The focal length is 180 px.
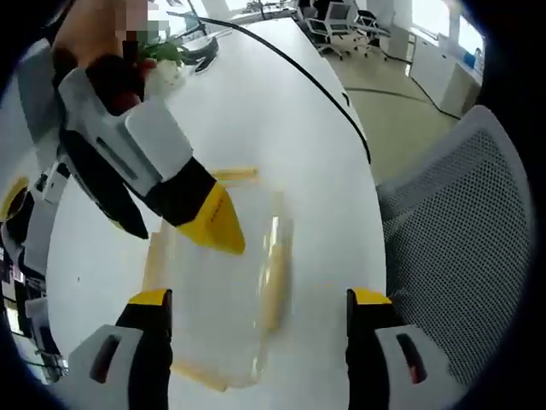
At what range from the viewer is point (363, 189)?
202 millimetres

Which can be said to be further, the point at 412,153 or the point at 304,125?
the point at 412,153

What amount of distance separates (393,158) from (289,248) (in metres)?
1.280

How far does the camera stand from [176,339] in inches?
6.45

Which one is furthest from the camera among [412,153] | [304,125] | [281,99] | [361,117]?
[361,117]

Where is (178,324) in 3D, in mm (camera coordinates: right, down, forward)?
(-113, 148, 173)

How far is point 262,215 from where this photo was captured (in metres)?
0.211

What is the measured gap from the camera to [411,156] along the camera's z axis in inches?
39.85

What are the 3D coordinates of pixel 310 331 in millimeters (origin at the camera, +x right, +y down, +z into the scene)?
(44, 128, 150)

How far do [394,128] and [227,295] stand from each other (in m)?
1.629

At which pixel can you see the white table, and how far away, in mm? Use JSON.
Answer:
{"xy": [282, 128], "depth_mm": 263}

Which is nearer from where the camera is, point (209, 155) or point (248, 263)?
point (248, 263)

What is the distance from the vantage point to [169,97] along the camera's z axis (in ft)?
1.365

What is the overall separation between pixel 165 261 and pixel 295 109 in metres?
0.313

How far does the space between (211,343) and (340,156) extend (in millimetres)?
288

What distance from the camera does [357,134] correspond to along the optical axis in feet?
0.778

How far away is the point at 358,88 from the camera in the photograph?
137.4cm

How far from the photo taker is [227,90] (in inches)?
13.77
